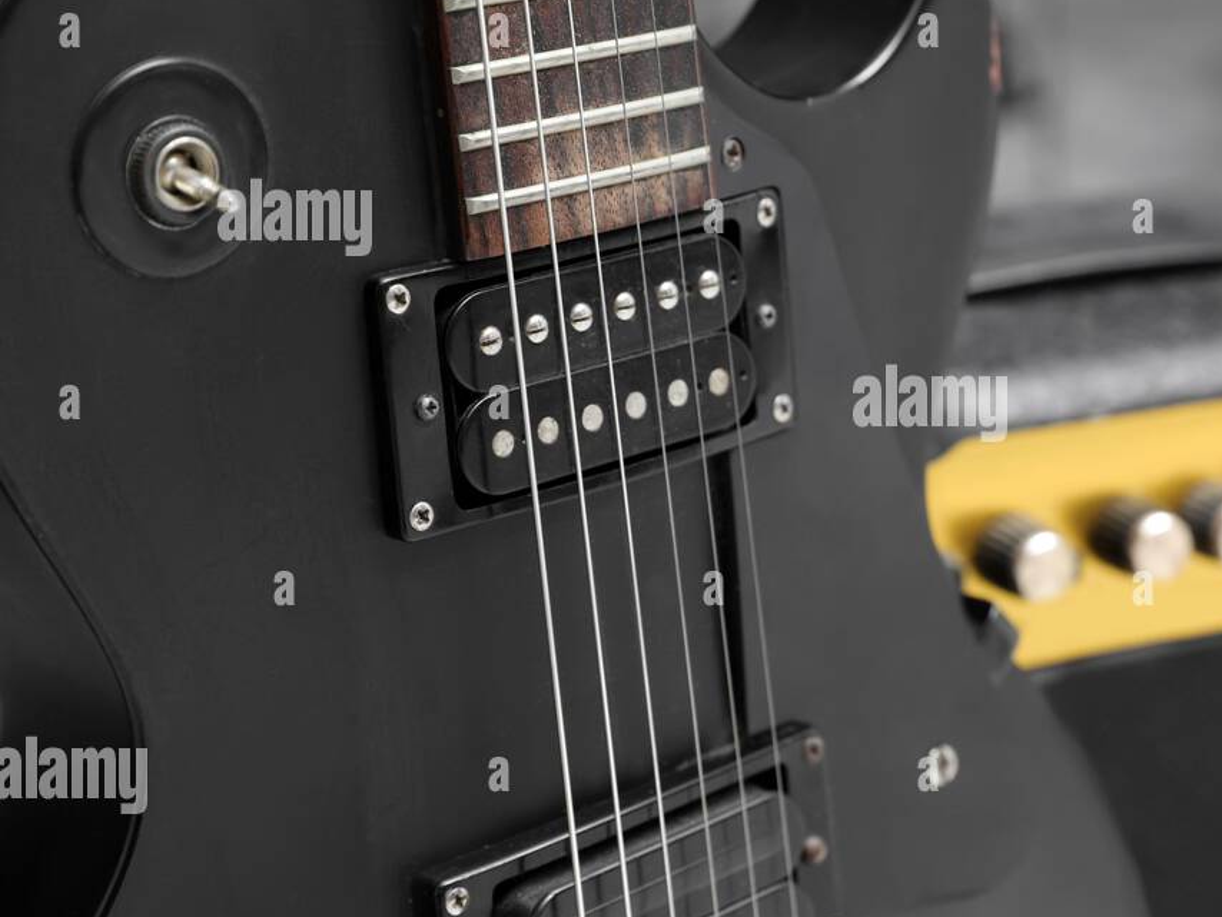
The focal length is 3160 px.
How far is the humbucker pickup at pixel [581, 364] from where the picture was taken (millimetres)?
Approximately 690mm.

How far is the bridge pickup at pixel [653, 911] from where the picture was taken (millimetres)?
Approximately 716mm.

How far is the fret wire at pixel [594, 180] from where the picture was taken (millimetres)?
Approximately 688mm.

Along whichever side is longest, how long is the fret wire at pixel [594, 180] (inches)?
Approximately 2.1in.

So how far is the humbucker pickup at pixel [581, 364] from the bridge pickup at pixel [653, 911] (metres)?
Approximately 0.127m.

